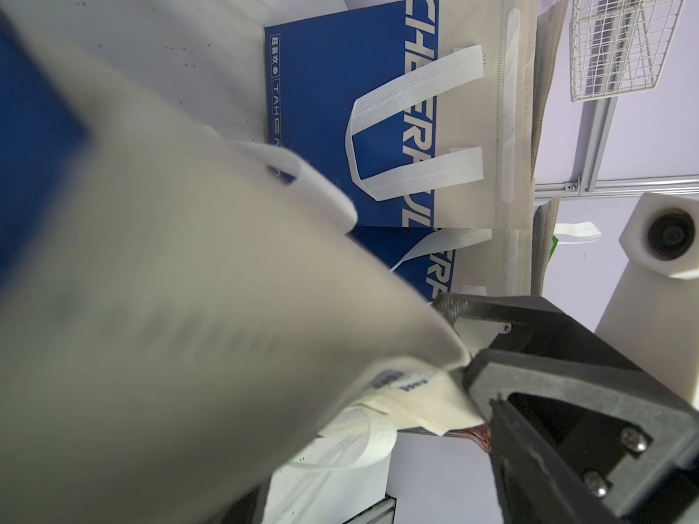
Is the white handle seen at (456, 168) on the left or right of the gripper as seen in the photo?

Right.

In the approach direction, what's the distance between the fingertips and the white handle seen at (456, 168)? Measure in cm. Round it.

20 cm.

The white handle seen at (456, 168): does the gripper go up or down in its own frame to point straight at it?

Up.

